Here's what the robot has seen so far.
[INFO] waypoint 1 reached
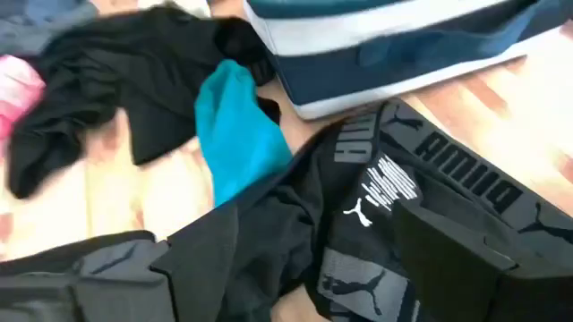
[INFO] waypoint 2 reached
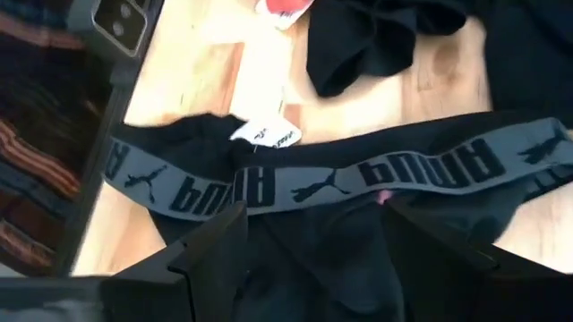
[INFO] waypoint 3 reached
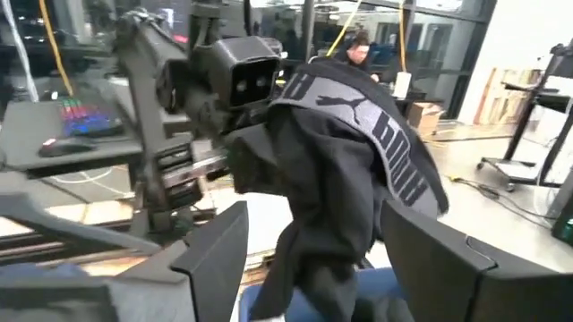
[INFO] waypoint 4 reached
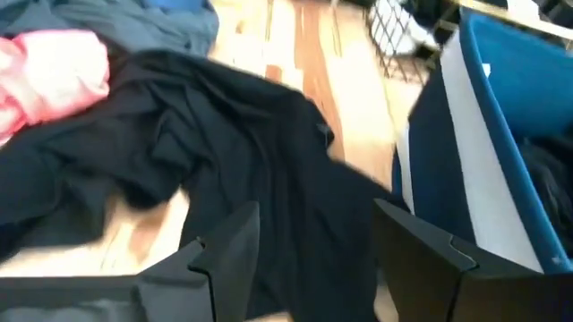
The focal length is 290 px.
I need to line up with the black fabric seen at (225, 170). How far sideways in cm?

6.2 left

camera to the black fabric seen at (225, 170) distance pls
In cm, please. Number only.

22.2

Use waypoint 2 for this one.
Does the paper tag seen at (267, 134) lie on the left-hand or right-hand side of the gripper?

left

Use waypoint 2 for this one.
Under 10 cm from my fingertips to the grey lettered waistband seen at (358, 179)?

yes

